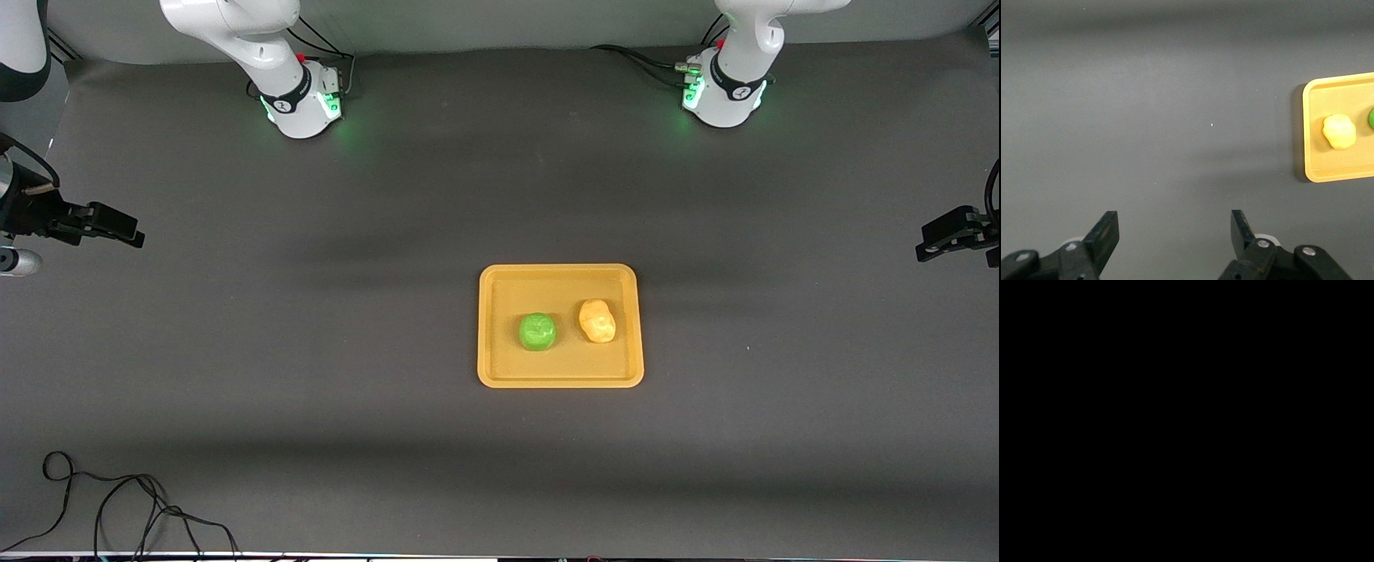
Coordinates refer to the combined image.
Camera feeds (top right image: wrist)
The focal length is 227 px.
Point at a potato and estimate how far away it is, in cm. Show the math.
Pixel: (1339, 131)
Endpoints: (1329, 116), (1350, 146)
Size in the image = √((1350 − 1329)² + (146 − 116)²) = 37 px
Physical size ≈ 8.7 cm
Depth = focal length × physical size ÷ size in the image = 227 × 8.7 ÷ 37 = 53.4 cm
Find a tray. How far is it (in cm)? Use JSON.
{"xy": [1335, 173], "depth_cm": 59.4}
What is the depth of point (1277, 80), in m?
0.574
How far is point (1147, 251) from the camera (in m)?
0.643
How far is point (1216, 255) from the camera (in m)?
0.645
